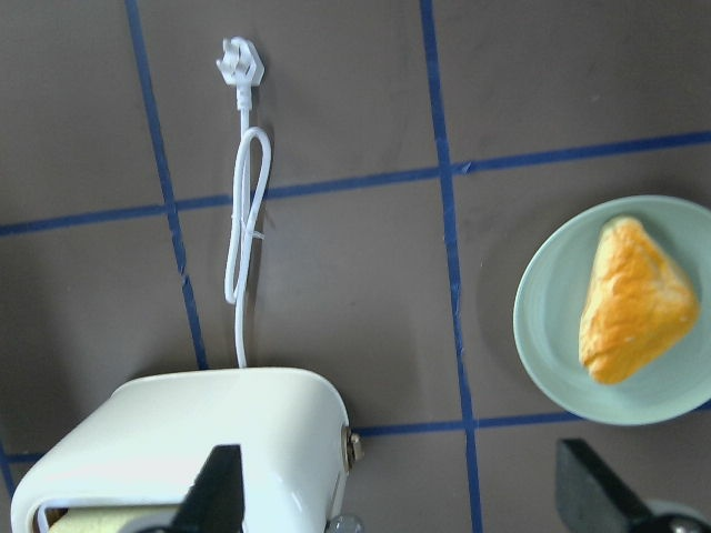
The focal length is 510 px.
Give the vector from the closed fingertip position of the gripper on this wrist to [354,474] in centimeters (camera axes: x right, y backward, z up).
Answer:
(-1.8, -34.3, -14.7)

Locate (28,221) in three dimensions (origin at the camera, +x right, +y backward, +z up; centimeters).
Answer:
(-31.0, -47.5, 3.9)

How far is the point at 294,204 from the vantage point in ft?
1.475

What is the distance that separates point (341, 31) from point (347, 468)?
362 millimetres

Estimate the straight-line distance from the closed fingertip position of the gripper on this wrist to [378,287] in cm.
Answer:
30.2

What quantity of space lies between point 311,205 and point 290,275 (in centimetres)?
6.7

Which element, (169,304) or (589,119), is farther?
(169,304)

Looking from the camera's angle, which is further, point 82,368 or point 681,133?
point 82,368

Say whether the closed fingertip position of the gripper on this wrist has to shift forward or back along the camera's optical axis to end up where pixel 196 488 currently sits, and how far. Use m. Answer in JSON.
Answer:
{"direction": "back", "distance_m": 0.040}

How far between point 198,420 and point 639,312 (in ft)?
1.150

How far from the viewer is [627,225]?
15.82 inches

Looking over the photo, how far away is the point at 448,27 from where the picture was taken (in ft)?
1.338

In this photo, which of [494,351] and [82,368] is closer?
[494,351]

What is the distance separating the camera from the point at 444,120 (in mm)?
423

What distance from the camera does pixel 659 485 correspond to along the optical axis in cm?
47.8

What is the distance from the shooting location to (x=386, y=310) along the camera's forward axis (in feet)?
1.521

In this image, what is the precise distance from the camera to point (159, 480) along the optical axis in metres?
0.338

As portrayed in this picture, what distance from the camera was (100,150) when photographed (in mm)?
454

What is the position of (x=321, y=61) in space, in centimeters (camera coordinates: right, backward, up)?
(-3.3, -42.2, 16.6)

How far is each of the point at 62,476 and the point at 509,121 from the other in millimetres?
428

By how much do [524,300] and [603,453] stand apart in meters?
0.175

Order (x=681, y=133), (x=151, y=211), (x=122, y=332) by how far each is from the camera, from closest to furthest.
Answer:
1. (x=681, y=133)
2. (x=151, y=211)
3. (x=122, y=332)

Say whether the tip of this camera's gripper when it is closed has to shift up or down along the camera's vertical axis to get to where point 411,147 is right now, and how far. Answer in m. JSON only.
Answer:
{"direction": "up", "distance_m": 0.157}

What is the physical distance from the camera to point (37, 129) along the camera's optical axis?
0.455 metres

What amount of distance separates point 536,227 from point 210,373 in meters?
0.321

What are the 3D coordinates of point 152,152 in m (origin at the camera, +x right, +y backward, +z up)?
(-0.184, -0.451, 0.097)

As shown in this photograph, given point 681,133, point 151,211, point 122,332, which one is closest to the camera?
point 681,133
